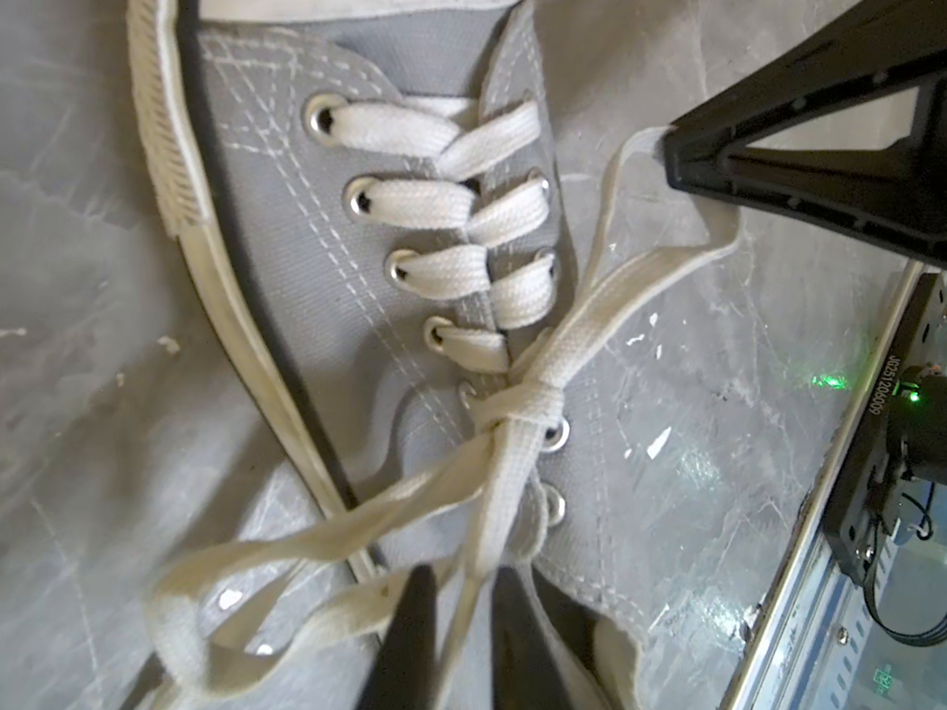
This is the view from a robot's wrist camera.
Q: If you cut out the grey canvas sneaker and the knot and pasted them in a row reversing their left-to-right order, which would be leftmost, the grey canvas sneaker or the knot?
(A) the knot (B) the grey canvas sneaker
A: (A) the knot
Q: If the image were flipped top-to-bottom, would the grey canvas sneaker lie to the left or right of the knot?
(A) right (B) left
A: (B) left
